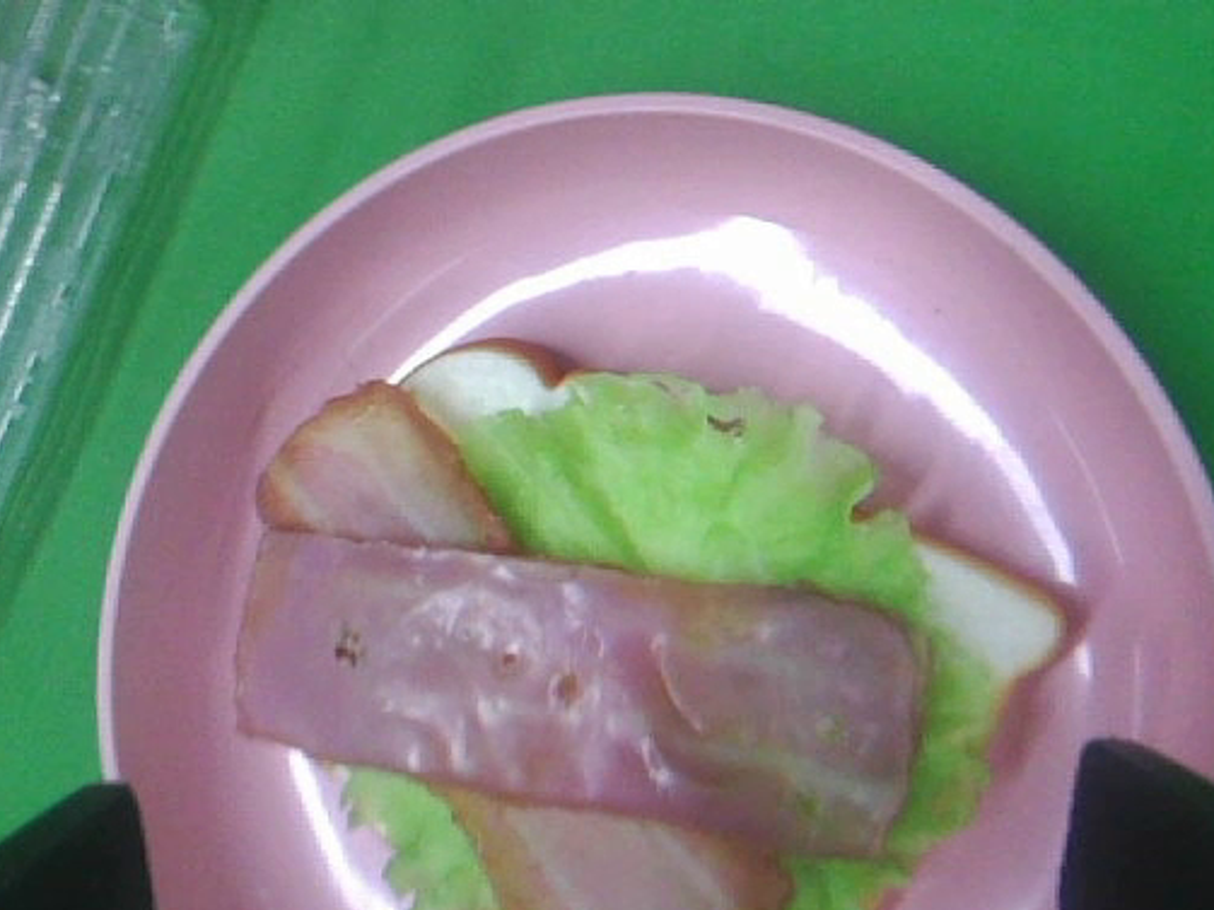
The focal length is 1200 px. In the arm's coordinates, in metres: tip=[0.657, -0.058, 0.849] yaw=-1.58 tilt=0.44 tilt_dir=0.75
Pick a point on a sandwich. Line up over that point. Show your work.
Sandwich: pixel (609, 727)
Going straight down, the gripper lands at: (729, 704)
Offset right in the picture ≈ -0.020 m
Offset up in the picture ≈ -0.005 m
Picture right, in the arm's axes = (cos(yaw), sin(yaw)) = (cos(-1.58), sin(-1.58)) = (-0.009, -1.000)
Picture up, in the arm's axes = (-sin(yaw), cos(yaw)) = (1.000, -0.009)
Move = offset right * picture right + offset up * picture up = -0.020 * (-0.009, -1.000) + (-0.005) * (1.000, -0.009) = (-0.005, 0.020) m
Goal = tip + move = (0.657, -0.058) + (-0.005, 0.020) = (0.652, -0.038) m
Length of the move = sqrt((-0.005)^2 + 0.020^2) = 0.021 m
Lined up before moving (within 0.02 m)? 0.021 >= 0.02, so no
